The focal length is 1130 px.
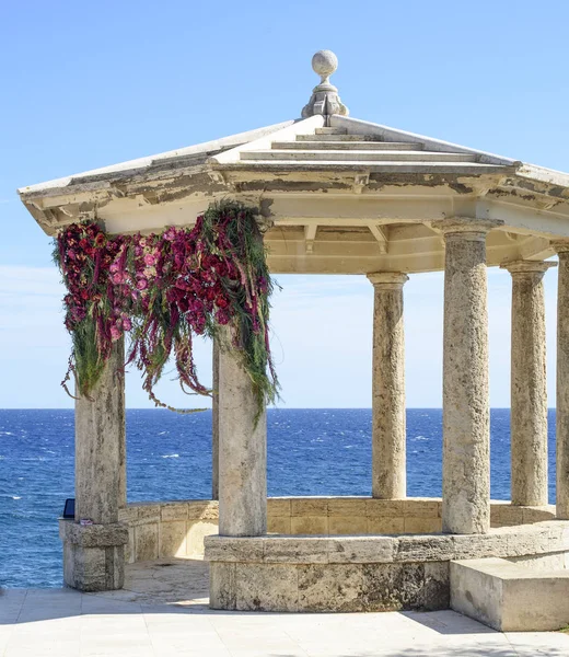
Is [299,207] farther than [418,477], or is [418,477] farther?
[418,477]

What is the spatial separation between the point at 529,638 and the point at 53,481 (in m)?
67.9

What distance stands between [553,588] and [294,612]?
275 cm

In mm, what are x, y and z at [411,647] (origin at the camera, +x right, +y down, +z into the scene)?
(1173, 2935, 10414)

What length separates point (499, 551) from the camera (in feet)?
41.3

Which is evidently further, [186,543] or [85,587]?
[186,543]

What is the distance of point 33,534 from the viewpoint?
50.7 meters

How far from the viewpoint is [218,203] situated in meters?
12.4

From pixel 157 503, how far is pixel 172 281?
16.6ft

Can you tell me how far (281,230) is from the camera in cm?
1769

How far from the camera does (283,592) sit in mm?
12078

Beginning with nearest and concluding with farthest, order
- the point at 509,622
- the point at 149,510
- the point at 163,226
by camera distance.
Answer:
the point at 509,622 < the point at 163,226 < the point at 149,510

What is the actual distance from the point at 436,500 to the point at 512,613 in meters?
6.49

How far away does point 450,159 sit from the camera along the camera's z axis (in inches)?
490

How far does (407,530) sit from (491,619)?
632cm

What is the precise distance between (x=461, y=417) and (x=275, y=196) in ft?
10.5

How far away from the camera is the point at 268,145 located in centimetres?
1281

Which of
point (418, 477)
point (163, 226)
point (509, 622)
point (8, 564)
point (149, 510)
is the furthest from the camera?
point (418, 477)

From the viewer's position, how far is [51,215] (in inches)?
564

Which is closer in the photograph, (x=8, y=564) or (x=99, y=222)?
(x=99, y=222)

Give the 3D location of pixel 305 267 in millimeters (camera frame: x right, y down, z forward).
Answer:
(342, -973, 18125)

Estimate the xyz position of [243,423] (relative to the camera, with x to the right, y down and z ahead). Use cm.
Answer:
(-44, 103, 1227)

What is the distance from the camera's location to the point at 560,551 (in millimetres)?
13352
